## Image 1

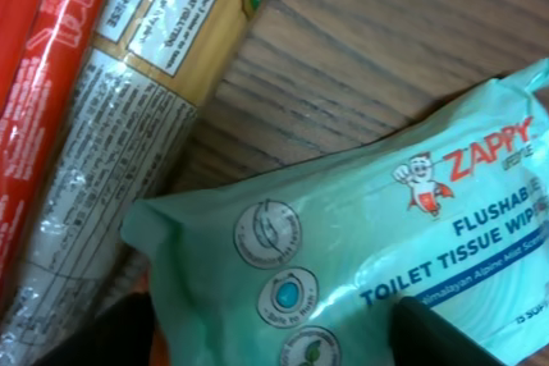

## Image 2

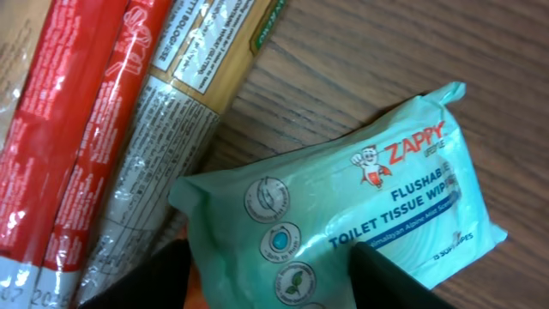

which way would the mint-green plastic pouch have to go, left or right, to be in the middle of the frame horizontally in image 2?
left
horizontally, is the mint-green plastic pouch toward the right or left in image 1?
right
